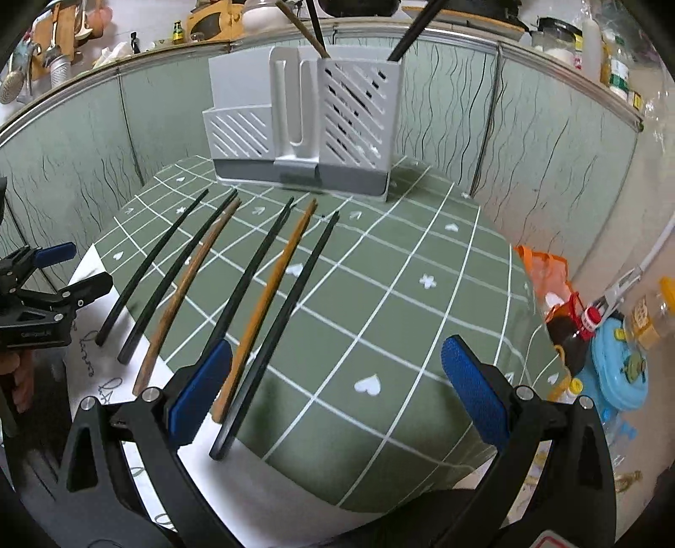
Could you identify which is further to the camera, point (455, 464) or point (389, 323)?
point (389, 323)

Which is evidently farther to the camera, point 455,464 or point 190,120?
point 190,120

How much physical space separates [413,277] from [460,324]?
2.24 inches

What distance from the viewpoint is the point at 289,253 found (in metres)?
0.22

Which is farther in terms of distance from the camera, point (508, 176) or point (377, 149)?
point (508, 176)

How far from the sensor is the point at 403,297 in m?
0.19

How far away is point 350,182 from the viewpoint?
0.29 metres

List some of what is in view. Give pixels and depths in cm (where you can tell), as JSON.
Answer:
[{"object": "orange bag", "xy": [549, 269], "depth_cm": 50.4}, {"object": "blue toy", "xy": [619, 371]}, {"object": "holder", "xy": [307, 126], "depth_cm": 25.2}]

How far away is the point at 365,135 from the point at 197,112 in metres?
0.82

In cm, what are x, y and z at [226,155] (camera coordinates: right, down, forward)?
(-14.1, -15.0, 29.6)

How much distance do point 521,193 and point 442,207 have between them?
1.467 ft

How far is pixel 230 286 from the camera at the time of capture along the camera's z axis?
19.8 cm

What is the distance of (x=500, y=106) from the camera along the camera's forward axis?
431 mm

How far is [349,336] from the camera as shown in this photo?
170mm

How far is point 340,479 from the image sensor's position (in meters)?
0.10

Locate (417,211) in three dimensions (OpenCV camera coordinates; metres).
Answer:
(0.097, -0.069, 0.287)

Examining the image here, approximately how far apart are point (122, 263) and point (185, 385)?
0.782 feet

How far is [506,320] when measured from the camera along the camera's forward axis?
0.558 feet
